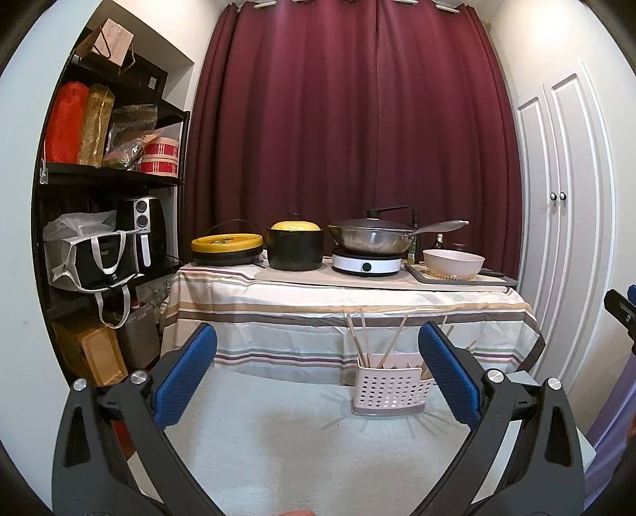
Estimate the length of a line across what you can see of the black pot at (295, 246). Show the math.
Physical span ~ 20.4 cm
Edge pixels: (266, 246), (323, 246)
Span in the image = 323 - 266 = 57 px
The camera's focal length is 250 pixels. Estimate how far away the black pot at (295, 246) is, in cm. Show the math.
Depth = focal length * physical span / span in the image = 250 * 20.4 / 57 = 89.5 cm
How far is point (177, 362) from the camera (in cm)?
7.9
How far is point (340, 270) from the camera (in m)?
0.878
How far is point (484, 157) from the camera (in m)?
0.955
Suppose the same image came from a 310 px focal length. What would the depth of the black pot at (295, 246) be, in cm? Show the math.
Depth = focal length * physical span / span in the image = 310 * 20.4 / 57 = 110.9 cm
